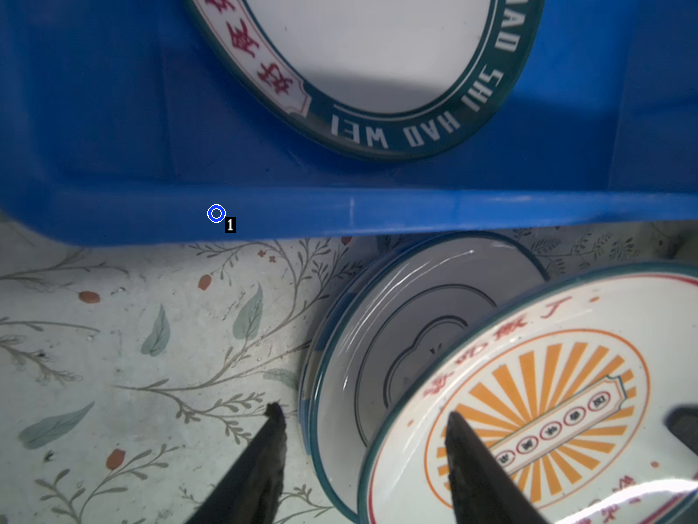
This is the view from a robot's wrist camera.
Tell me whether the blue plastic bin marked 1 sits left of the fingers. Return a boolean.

true

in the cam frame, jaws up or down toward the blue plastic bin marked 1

up

